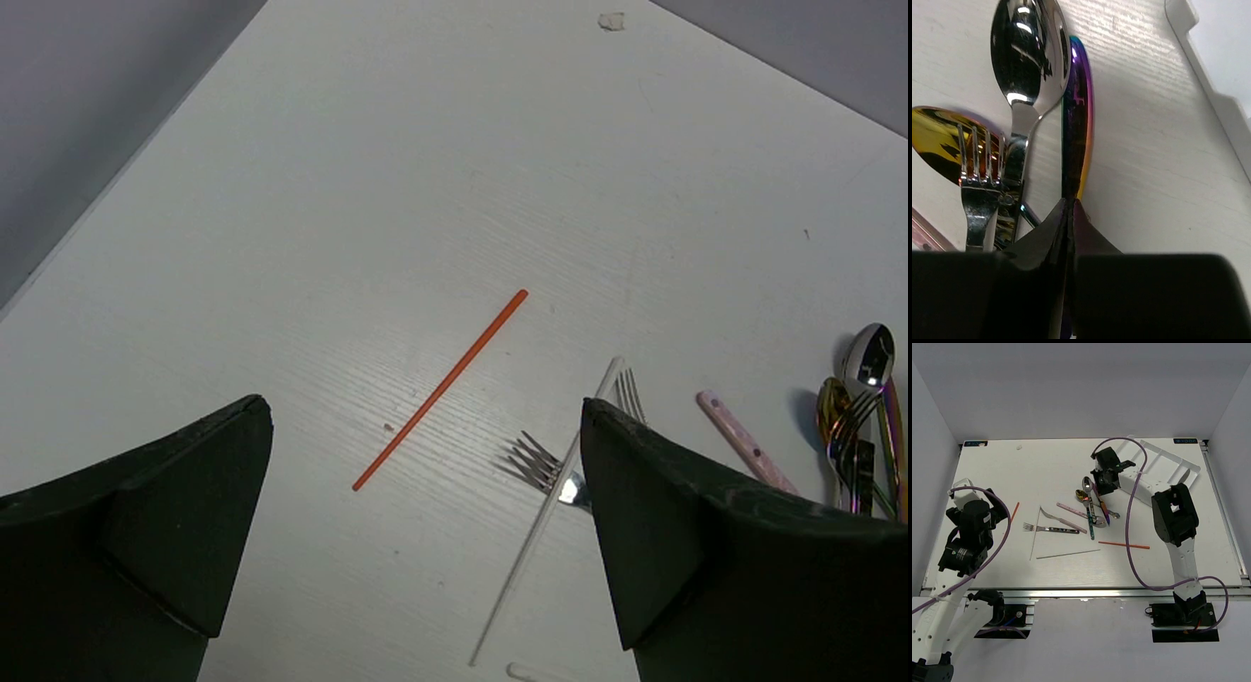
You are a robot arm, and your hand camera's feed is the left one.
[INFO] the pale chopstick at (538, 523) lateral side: right
